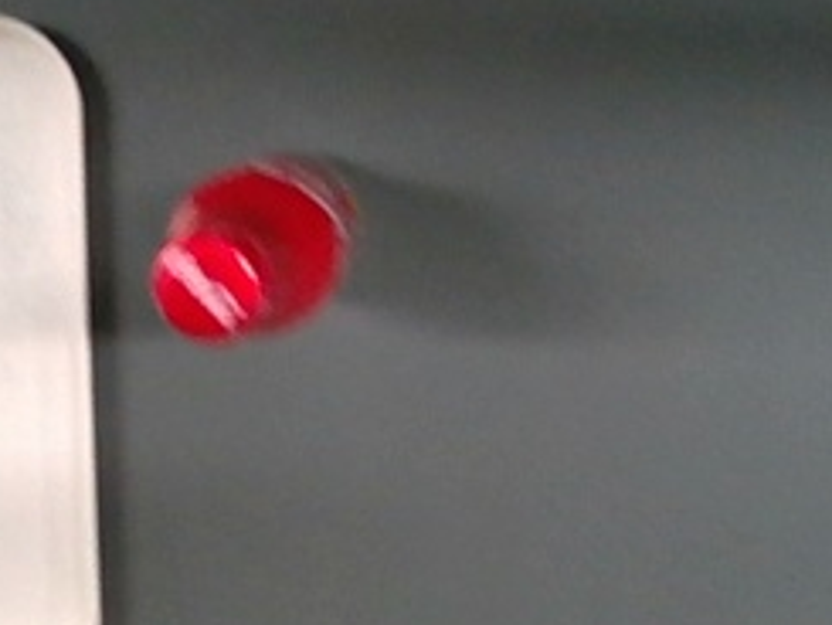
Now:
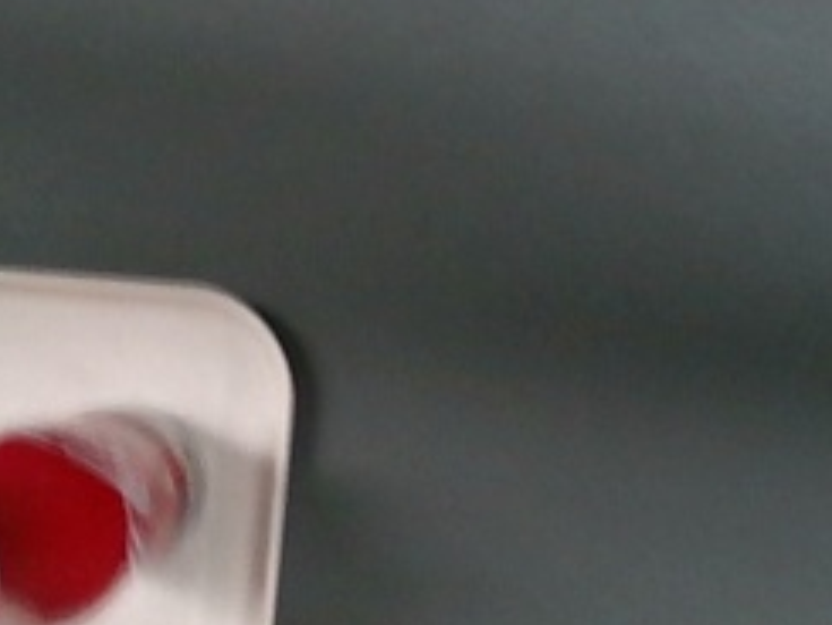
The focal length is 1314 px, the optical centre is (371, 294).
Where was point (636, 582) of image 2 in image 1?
[388, 236]
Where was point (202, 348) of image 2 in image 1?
[0, 69]
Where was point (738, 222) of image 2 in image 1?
out of view
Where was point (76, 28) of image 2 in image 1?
out of view
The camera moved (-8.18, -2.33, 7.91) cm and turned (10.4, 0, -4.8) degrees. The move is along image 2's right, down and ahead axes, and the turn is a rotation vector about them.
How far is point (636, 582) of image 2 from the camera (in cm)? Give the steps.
Match in image 1: (388, 236)
Lens distortion: small
Corrected for the turn = (388, 236) rotated by (-10.4, 0, 4.8) degrees = (383, 477)
Parallax in x = 383 - 636 = -253 px
Pixels from centre = 383 - 371 = 12 px
Depth = (focal length * move right - pixels from centre * move ahead) / parallax = (1314 * (-8.18) - 12 * 7.91) / (-253) = (-10748.52 - 94.92) / (-253) = -10843.44 / (-253) = 42.9 cm
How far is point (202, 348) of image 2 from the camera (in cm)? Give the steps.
Match in image 1: (0, 69)
Lens distortion: small
Corrected for the turn = (0, 69) rotated by (-10.4, 0, 4.8) degrees = (16, 280)
Parallax in x = 16 - 202 = -186 px
Pixels from centre = 16 - 371 = -355 px
Depth = (focal length * move right - pixels from centre * move ahead) / parallax = (1314 * (-8.18) - (-355) * 7.91) / (-186) = (-10748.52 - (-2808.05)) / (-186) = -7940.47 / (-186) = 42.7 cm
